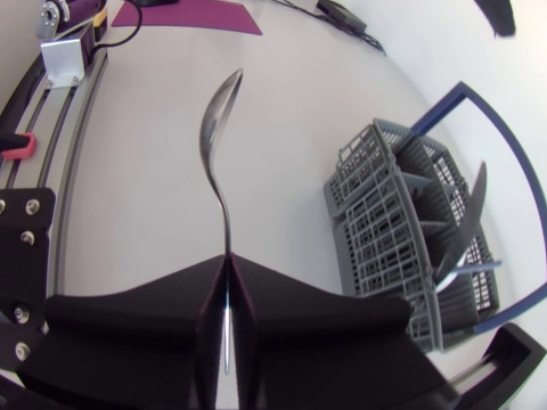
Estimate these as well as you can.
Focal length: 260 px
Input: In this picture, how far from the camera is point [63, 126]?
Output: 19.5cm
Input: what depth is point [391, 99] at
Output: 58.1cm
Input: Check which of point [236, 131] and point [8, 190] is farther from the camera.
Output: point [236, 131]
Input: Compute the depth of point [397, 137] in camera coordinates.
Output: 28.0cm
